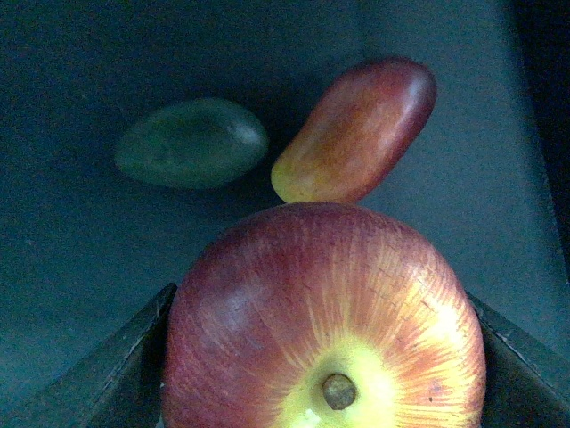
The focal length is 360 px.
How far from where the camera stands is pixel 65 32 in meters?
0.27

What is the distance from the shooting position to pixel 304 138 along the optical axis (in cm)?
22.1

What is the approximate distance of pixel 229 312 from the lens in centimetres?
6.5

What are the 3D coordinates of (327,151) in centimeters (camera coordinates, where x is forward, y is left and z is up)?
(20.8, -2.5, 3.9)

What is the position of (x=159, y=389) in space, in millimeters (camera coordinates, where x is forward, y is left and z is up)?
(79, 28, -38)

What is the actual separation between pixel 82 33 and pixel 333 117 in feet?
0.70

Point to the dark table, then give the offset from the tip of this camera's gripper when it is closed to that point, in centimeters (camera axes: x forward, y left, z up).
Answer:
(72, 268), offset (14.5, 15.6, -1.3)

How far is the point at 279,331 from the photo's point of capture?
63mm

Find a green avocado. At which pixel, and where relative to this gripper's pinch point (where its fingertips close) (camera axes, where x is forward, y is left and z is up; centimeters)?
(191, 144), offset (11.4, 6.4, 6.7)

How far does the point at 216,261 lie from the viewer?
0.233 feet

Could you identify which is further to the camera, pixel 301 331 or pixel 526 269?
pixel 526 269

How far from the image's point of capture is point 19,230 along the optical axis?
24.9 cm

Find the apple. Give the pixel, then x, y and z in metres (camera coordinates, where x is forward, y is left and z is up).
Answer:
(312, 259), at (0.066, -0.005, -0.008)

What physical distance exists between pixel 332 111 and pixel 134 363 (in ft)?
0.60

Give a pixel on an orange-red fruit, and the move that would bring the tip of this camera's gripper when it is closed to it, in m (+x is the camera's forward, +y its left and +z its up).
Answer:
[356, 134], offset (0.107, -0.034, 0.071)

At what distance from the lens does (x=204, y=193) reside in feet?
0.83

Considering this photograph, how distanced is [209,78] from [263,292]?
0.792 ft

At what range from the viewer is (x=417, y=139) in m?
0.26

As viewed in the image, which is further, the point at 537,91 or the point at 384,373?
the point at 537,91

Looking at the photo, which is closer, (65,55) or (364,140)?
(364,140)
